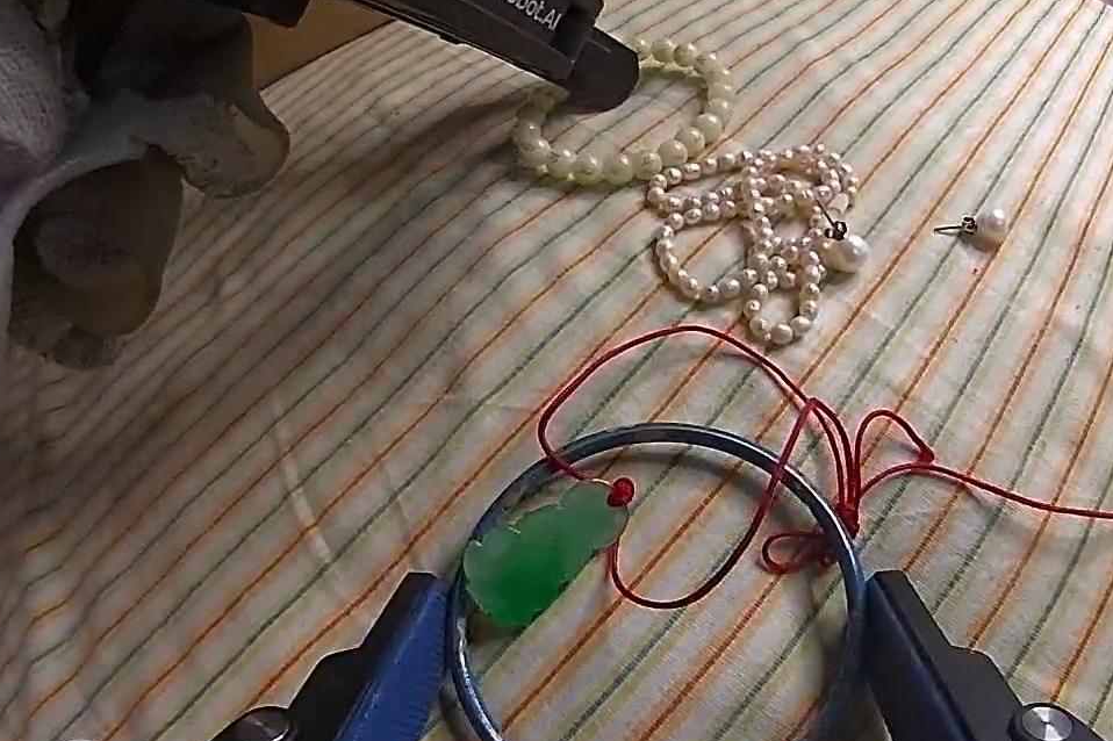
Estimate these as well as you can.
the green pendant length: 0.030 m
the green pendant depth from viewpoint: 0.121 m
the green pendant width (real): 0.015 m
